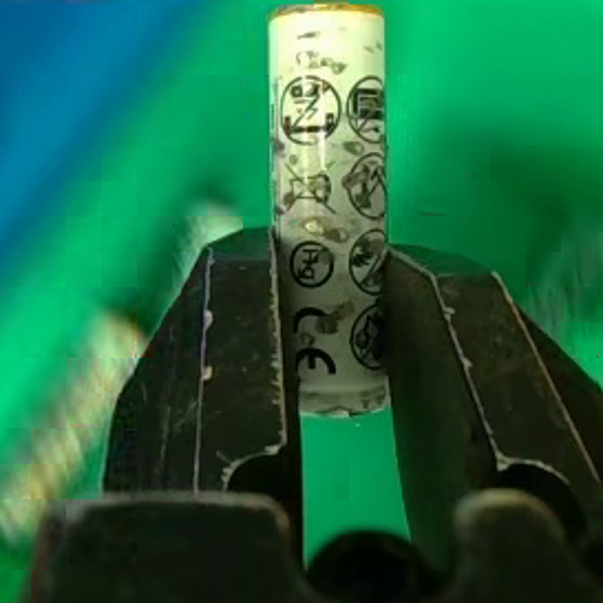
Prompt: The battery near (330, 210) — how long is it in m? Return JSON.
Response: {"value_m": 0.047}

Prompt: need width of the battery near (330, 210)
Give it in m. Return JSON.
Response: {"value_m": 0.013}

